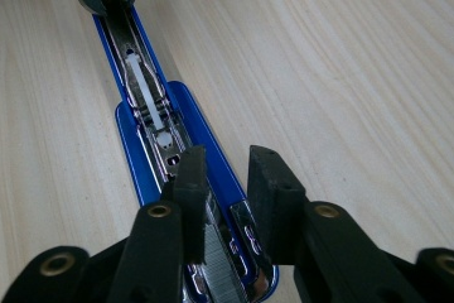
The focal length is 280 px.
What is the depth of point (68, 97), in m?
0.18
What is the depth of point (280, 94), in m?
0.18
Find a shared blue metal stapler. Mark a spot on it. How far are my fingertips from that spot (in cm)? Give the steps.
Where the fingertips would meet: at (225, 167), depth ≈ 11.2 cm
Shared blue metal stapler: at (162, 125), depth ≈ 14.3 cm
Ahead = object depth − fingertip depth = 14.3 − 11.2 = 3.1 cm
Right of the fingertips ≈ -3.1 cm
Down from the fingertips ≈ -2.0 cm
Straight-line distance = √(ahead² + right² + down²) = √(3.1² + (-3.1)² + (-2.0)²) = 4.8 cm
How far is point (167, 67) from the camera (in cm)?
18.7
